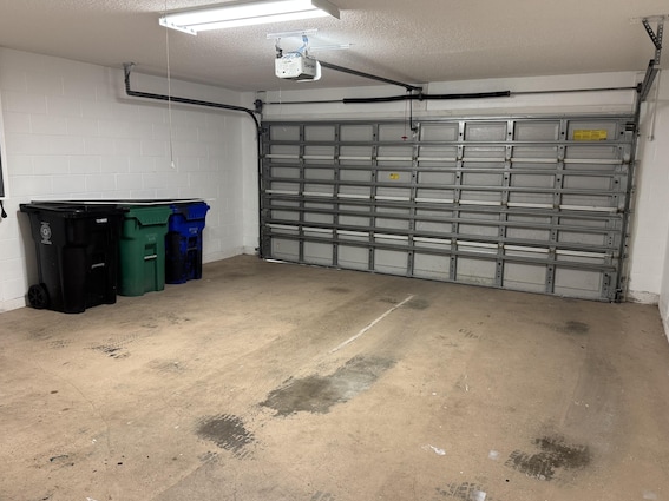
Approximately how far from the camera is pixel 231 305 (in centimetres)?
531

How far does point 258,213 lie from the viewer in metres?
8.00

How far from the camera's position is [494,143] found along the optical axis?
20.0 ft

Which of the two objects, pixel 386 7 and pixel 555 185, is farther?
pixel 555 185

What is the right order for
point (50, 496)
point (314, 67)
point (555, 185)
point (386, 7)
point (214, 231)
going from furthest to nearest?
point (214, 231) > point (555, 185) > point (314, 67) > point (386, 7) > point (50, 496)

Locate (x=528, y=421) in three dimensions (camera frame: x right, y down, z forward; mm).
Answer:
(1170, 1034, 3010)

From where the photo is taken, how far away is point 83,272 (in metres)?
4.94

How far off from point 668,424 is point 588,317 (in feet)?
7.38

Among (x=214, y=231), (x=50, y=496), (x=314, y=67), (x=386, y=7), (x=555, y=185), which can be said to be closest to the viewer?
(x=50, y=496)

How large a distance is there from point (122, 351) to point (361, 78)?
4.32 m

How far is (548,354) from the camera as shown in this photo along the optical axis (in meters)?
4.08

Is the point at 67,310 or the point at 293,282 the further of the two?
the point at 293,282

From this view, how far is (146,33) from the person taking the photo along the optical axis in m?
4.17

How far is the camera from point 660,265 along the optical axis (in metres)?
5.51

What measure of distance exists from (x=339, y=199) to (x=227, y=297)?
2.42 metres

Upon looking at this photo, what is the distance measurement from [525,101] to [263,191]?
402 cm

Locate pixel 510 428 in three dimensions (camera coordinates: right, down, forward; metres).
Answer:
(1.03, 1.05, 2.93)

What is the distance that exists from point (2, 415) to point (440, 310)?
3.87m

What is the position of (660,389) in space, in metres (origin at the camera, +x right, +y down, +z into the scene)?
(2.28, 0.97, 3.47)

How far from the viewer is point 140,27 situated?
3982 millimetres

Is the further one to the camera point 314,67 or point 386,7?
point 314,67

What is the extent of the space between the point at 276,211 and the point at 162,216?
239 cm

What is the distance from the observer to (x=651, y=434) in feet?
9.50
